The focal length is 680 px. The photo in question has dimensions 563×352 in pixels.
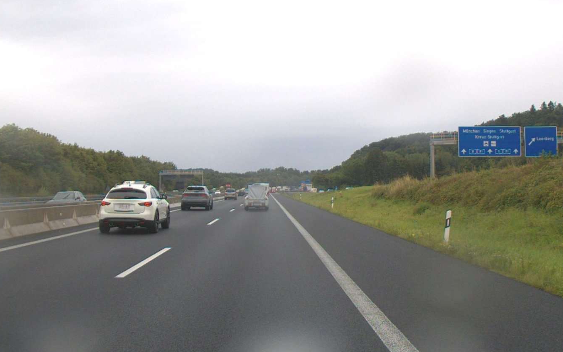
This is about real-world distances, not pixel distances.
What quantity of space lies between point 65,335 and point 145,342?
3.03ft

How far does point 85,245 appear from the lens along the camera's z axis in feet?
59.5

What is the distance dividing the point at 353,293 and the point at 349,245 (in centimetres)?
892

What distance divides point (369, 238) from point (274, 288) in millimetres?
11530

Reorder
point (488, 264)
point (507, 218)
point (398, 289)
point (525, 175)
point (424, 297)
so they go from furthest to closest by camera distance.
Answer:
point (525, 175) > point (507, 218) > point (488, 264) > point (398, 289) > point (424, 297)

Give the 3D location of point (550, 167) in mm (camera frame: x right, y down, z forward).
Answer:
(10616, -292, 26835)

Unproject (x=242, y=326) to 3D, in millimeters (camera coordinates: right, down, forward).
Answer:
(-440, 1625, 7690)

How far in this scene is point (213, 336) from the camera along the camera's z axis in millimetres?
7157

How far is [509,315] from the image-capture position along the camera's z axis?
28.1 ft

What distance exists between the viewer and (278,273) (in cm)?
1268

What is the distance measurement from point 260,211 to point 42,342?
41.5 meters

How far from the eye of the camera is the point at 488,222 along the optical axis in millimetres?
24811

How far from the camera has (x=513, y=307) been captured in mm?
9182

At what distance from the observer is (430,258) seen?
15.8 meters

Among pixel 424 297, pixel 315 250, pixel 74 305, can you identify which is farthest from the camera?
pixel 315 250

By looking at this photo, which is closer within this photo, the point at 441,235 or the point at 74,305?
the point at 74,305

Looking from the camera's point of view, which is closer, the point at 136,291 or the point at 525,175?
the point at 136,291

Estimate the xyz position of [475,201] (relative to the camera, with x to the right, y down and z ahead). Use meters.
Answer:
(8.78, 1.12, 30.82)

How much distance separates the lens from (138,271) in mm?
12747

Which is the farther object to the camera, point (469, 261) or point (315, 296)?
point (469, 261)

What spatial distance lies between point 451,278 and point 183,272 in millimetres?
4898

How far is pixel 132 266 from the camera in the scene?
13.4 meters

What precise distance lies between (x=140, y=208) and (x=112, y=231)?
3.18m
